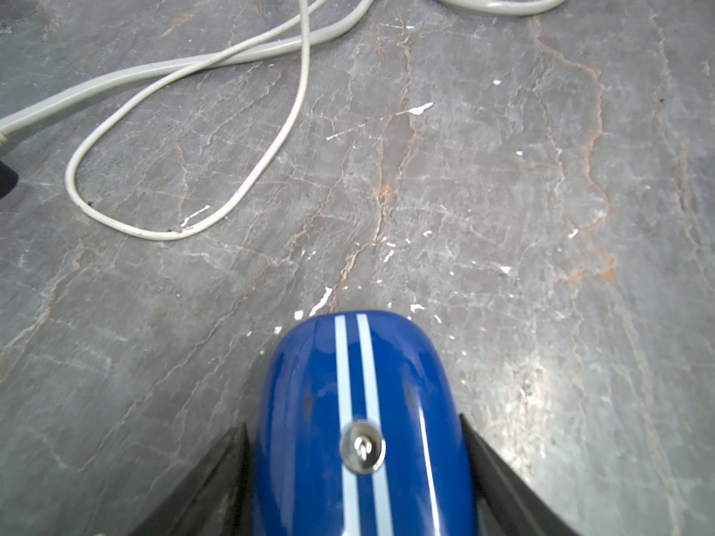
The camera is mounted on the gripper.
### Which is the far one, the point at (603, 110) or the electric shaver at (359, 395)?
the point at (603, 110)

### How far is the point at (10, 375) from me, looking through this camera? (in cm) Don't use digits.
eleven centimetres

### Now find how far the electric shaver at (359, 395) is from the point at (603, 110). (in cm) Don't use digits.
twenty-one centimetres

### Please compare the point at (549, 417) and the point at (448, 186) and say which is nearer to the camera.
the point at (549, 417)

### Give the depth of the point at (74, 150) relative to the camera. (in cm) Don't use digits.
sixteen centimetres

